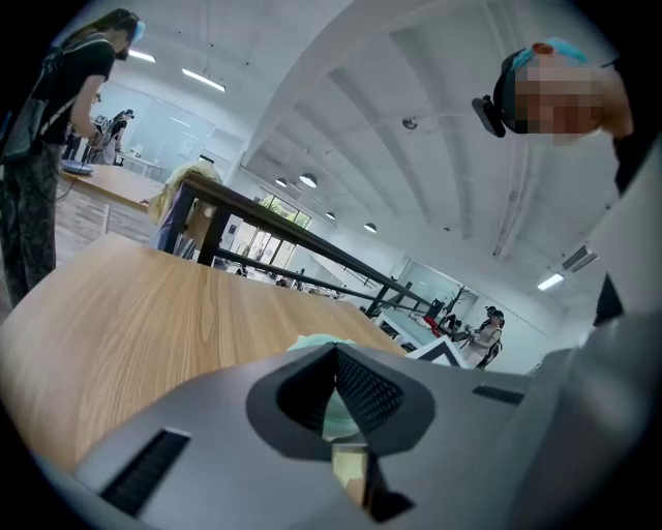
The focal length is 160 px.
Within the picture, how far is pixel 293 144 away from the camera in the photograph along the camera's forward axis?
3.935 meters

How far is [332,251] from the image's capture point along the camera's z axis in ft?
2.777

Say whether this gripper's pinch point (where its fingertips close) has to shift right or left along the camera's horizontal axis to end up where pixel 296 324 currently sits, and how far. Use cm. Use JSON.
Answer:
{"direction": "left", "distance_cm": 11.5}

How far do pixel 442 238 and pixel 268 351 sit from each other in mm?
5905

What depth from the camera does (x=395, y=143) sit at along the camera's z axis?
2709mm

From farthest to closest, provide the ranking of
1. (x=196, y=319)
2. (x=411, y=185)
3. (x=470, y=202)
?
(x=411, y=185) → (x=470, y=202) → (x=196, y=319)

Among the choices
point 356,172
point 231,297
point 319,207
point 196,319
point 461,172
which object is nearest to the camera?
point 196,319

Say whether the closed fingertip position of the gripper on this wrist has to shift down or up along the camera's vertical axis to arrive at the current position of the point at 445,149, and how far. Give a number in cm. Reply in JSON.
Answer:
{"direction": "up", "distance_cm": 214.0}

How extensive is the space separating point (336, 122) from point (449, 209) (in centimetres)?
362.1

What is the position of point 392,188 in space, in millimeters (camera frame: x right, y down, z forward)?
(1845, -2313, 4234)

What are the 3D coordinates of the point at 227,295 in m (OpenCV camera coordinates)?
(-0.290, 0.083, 0.384)

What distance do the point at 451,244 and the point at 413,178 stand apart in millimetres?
2600

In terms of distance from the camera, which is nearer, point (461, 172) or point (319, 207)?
point (461, 172)

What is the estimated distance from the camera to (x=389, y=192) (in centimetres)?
445.6

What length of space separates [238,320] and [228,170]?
16.077 feet

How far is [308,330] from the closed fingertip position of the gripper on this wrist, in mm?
389

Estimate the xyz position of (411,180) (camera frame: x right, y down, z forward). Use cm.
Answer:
(207.8, -221.4, 349.8)

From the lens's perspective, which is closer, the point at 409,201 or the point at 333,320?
the point at 333,320

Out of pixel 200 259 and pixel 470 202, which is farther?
pixel 470 202

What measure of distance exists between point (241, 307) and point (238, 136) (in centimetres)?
497.1

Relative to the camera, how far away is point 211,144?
9.325ft

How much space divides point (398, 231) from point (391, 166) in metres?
2.689

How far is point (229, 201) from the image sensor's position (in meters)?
0.474

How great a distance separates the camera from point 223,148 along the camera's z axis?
10.122ft

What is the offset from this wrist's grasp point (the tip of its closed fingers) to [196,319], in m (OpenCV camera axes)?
(-0.284, 0.056, 0.141)

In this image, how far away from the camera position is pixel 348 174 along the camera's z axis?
14.970 feet

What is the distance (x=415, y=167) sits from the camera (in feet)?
9.950
